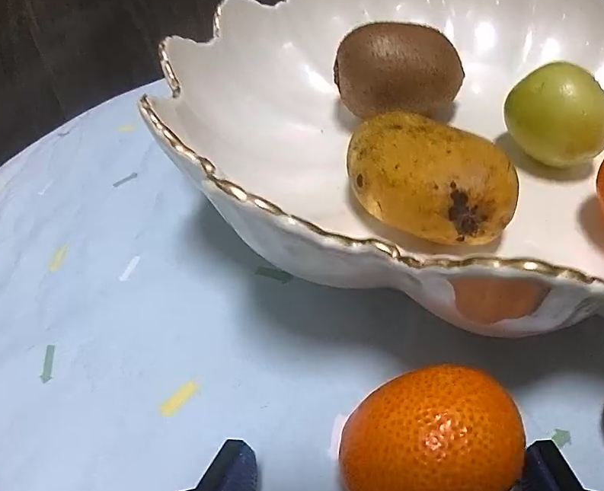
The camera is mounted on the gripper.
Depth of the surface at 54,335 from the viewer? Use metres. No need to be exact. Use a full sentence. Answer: Measured from the camera, the surface at 54,335 is 0.17 meters away.
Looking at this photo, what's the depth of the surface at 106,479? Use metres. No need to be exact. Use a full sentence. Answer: In camera coordinates, the surface at 106,479 has a depth of 0.13 meters.
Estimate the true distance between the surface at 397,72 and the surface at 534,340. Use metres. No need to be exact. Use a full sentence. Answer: The actual distance between the surface at 397,72 and the surface at 534,340 is close to 0.13 meters.
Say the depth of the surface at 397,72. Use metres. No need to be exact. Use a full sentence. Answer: Relative to the camera, the surface at 397,72 sits at a depth of 0.20 meters.
